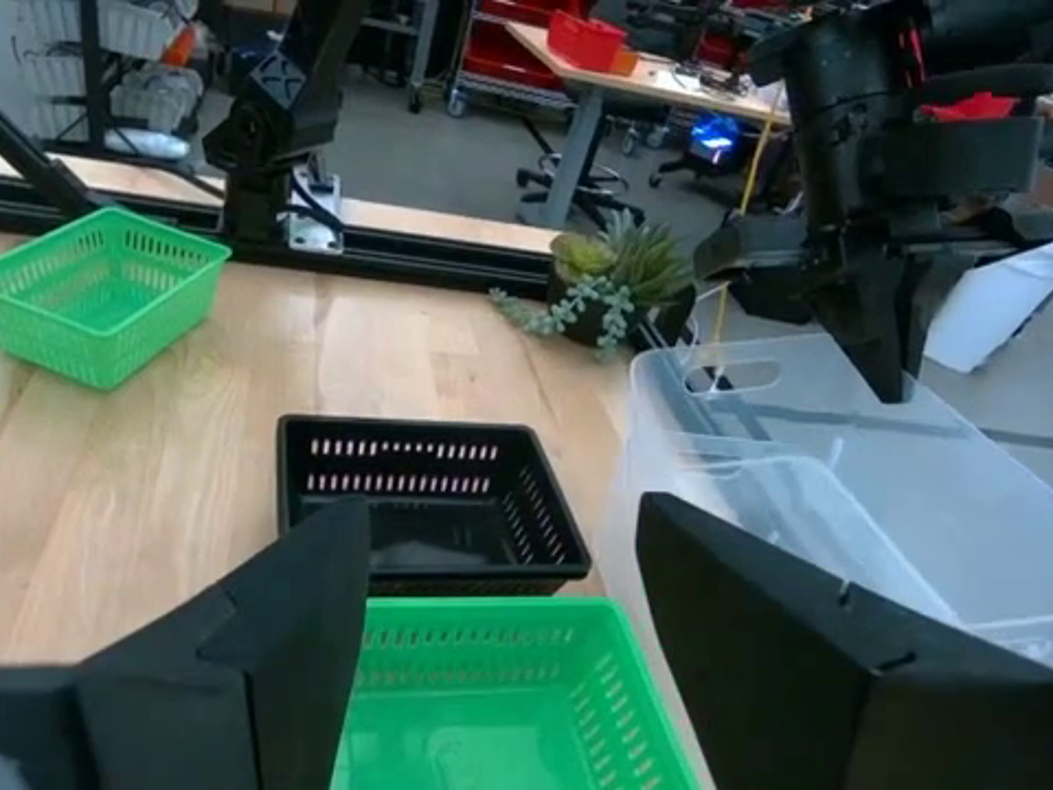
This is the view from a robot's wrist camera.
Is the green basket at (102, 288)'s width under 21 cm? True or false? True
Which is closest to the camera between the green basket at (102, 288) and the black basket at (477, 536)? black basket
